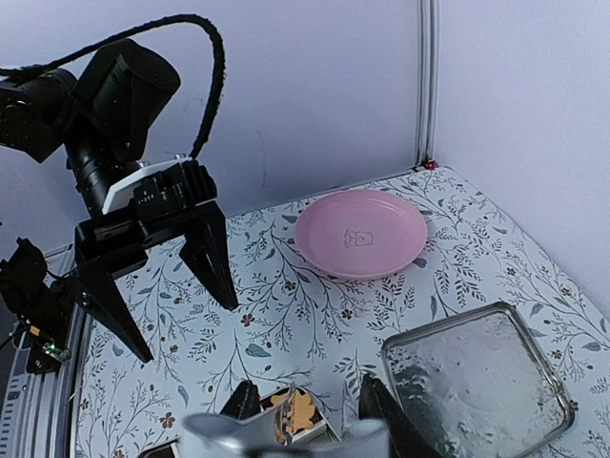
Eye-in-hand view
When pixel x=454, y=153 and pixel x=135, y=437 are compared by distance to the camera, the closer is pixel x=135, y=437.
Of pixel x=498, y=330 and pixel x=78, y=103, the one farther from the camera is pixel x=498, y=330.
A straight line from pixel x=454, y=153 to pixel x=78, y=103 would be 0.629 m long.
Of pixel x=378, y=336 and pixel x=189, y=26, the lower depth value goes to pixel x=378, y=336.
